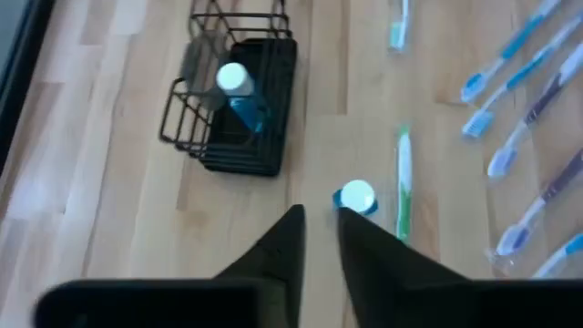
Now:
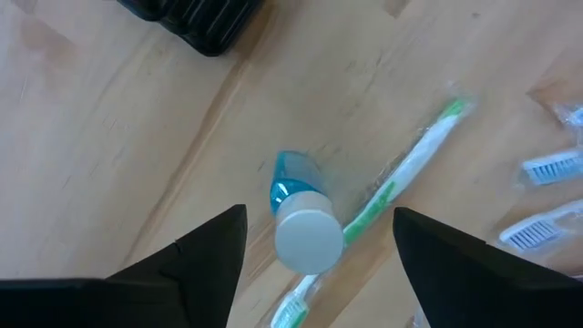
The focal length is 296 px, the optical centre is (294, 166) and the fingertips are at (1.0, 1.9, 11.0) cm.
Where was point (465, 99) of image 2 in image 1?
[405, 123]
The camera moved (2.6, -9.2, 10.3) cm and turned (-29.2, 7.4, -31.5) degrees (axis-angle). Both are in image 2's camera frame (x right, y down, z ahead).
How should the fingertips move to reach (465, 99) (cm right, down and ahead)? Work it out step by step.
Same point in image 1: (405, 123)
Lens distortion: small
With the camera's turn undone = (405, 123) rotated by (29.2, -7.4, 31.5) degrees = (429, 26)
Parallax in y = 26 - 99 = -73 px
Pixels from centre = 26 - 166 = -140 px
Depth = (focal length * move down - pixels from centre * move ahead) / parallax = (296 * (-9.2) - (-140) * 10.3) / (-73) = (-2723.2 - (-1442)) / (-73) = -1281.2 / (-73) = 17.6 cm
Right of the camera ~ 10.4 cm
Down from the camera ~ -4.0 cm
From the fingertips = (right, down, depth) - fingertips = (10.4, -4.0, 17.6) - (1.0, 1.9, 11.0) = (9.4, -5.9, 6.6) cm
Between the fingers? no
